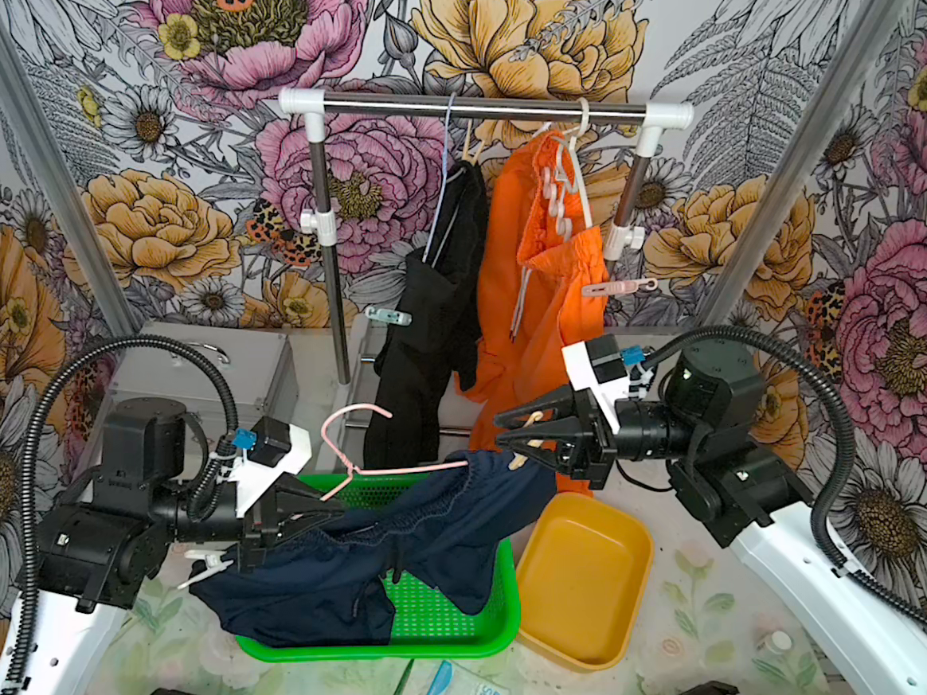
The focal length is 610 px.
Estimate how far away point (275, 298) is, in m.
1.213
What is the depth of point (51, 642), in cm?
41.8
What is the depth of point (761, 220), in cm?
105.2
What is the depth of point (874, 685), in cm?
42.7
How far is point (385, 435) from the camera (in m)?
0.837
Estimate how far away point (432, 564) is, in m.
0.881
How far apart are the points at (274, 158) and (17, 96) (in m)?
0.368
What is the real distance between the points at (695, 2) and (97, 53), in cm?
83.4
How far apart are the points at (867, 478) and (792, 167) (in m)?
0.497
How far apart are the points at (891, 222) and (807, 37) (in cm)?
28.9
